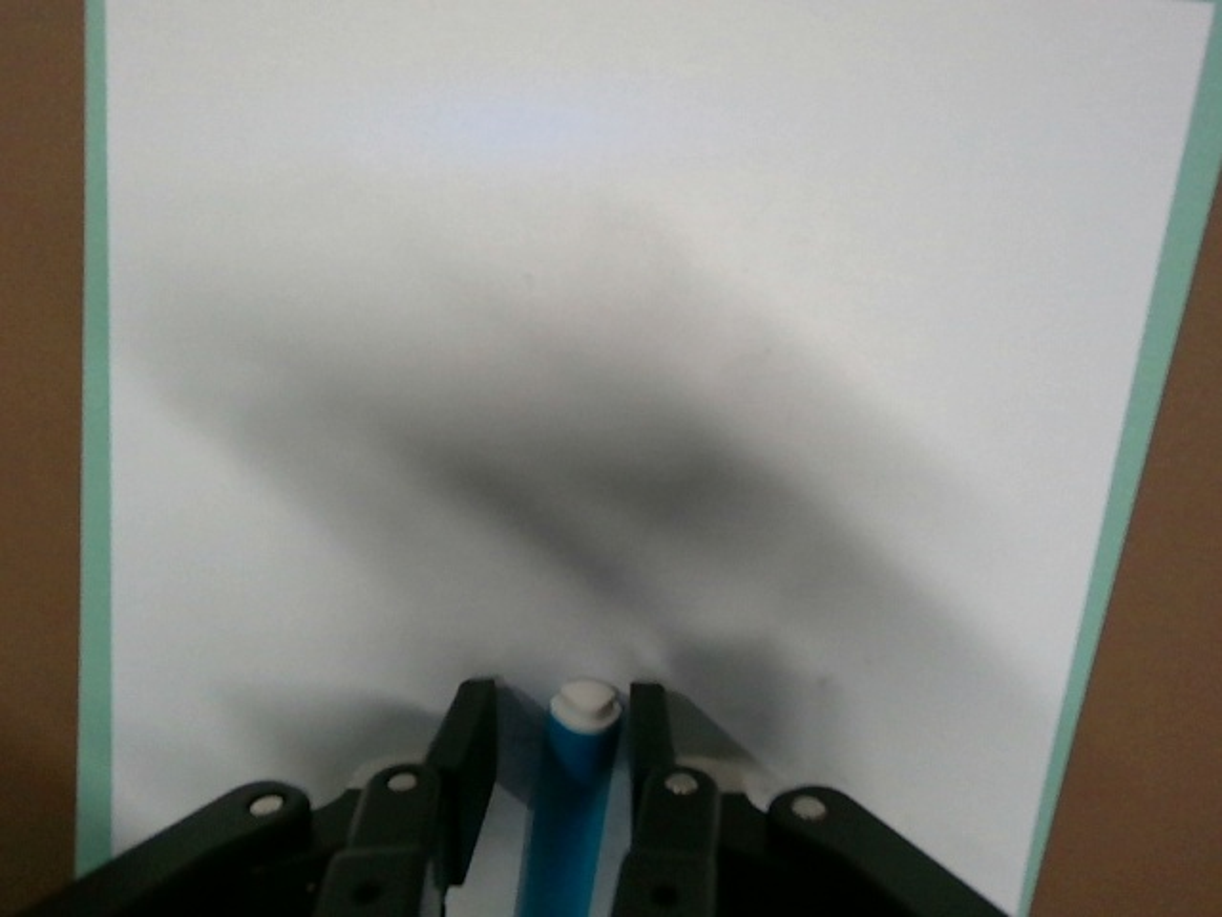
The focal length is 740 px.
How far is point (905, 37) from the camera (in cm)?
14.1
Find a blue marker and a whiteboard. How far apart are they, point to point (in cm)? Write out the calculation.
Blue marker: at (575, 795), depth: about 15.3 cm
Whiteboard: at (631, 289), depth: about 14.9 cm
Difference across the image: about 10.5 cm
Depth difference = 15.3 - 14.9 = 0.4 cm
Straight-line distance = sqrt(difference across the image^2 + depth difference^2) = sqrt(10.5^2 + 0.4^2) = 10.5 cm
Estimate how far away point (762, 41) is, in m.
0.141
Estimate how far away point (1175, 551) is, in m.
0.156
